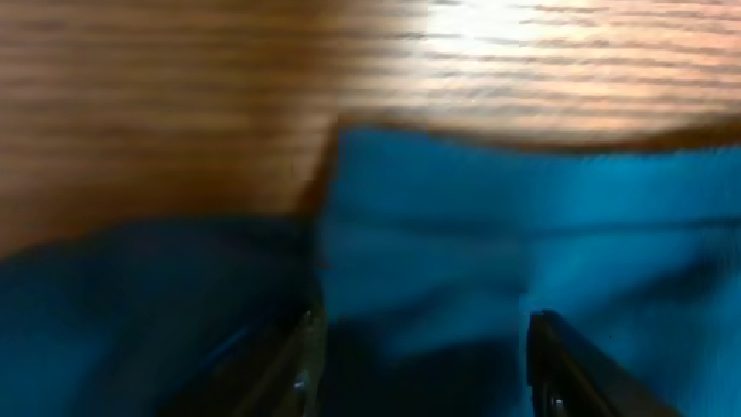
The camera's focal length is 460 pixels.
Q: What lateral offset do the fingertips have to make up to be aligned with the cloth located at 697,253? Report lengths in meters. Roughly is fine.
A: right 0.07
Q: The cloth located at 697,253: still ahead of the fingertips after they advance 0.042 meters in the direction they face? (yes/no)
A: no
